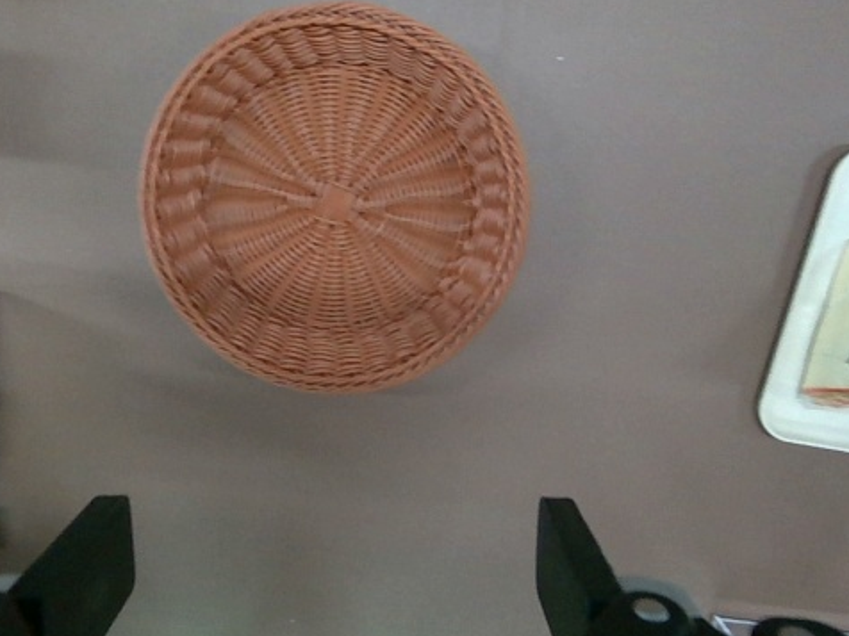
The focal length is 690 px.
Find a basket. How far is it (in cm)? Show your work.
Pixel: (337, 189)
Edge pixels: (197, 59), (473, 335)
Apparent size = √((473 − 197)² + (335 − 59)²) = 390 px
True size ≈ 29.2 cm
Depth = focal length × true size / apparent size = 690 × 29.2 / 390 = 51.7 cm
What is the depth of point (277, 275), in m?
0.576
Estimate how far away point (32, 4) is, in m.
0.540
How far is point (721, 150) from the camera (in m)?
0.569
